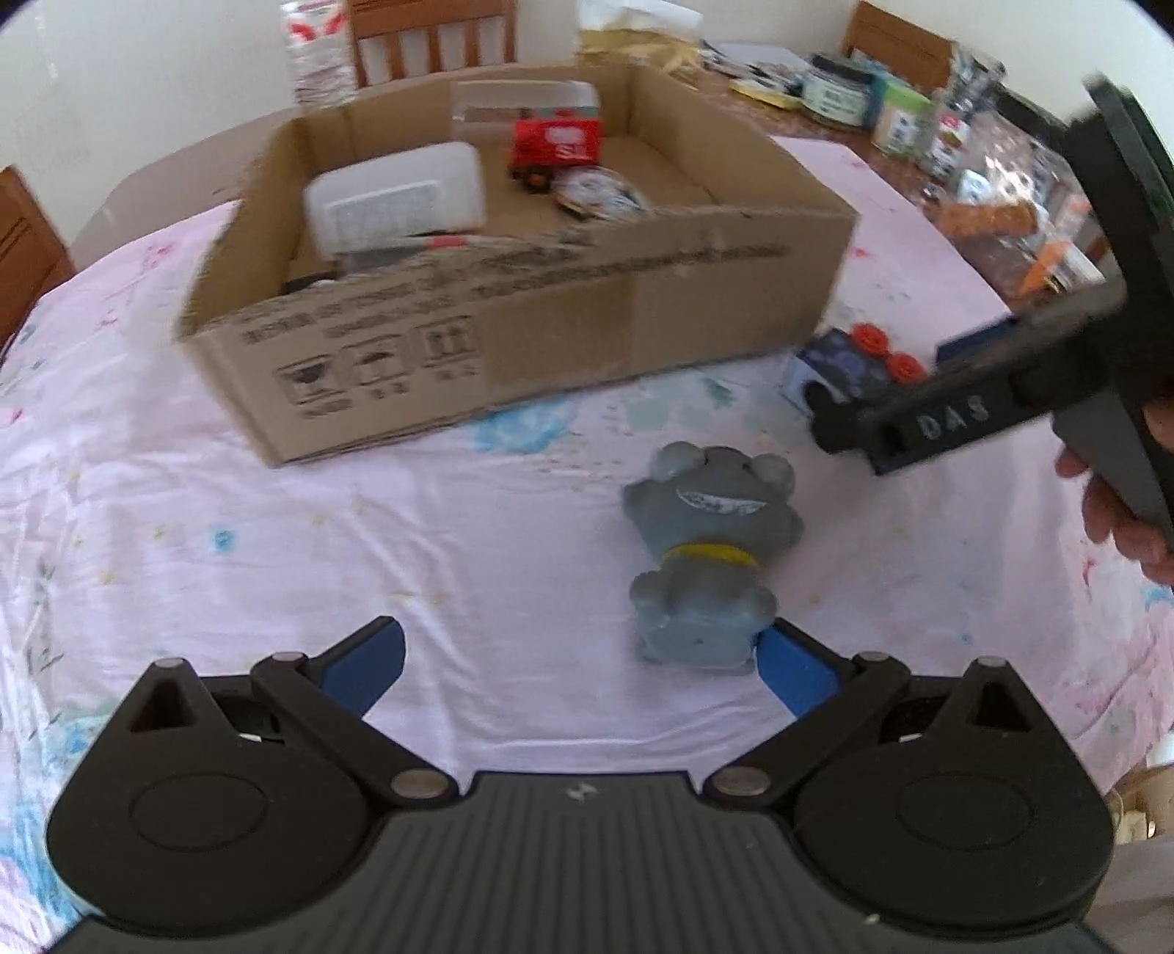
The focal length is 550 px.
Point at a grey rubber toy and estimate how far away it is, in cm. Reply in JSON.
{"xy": [711, 511], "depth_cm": 15.4}
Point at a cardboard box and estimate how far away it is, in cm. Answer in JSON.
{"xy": [434, 339], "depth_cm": 17.1}
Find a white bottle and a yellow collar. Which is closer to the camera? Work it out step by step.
White bottle: pixel (360, 207), depth ~ 21.0 cm
Yellow collar: pixel (706, 551), depth ~ 14.7 cm
Comparison: 14.7 < 21.0
Answer: yellow collar
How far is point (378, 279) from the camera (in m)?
0.144
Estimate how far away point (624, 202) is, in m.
0.251
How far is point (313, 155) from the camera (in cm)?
28.6
